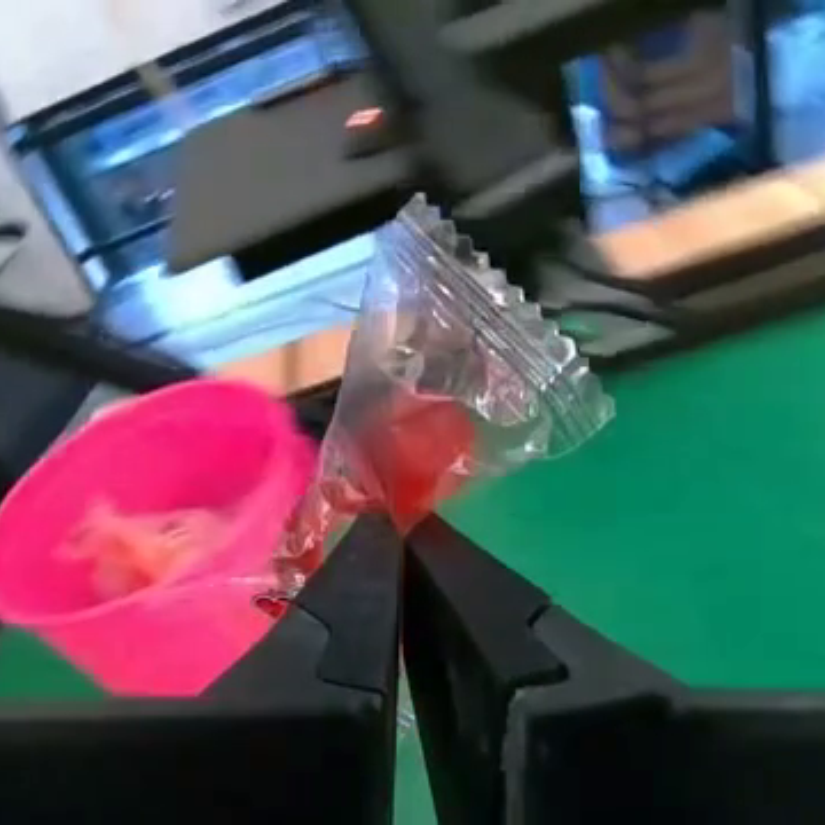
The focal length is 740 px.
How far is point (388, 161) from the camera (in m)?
0.750
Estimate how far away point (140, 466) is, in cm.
36.8
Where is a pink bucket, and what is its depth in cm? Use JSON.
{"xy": [198, 448], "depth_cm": 37.3}
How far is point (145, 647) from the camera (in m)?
0.275
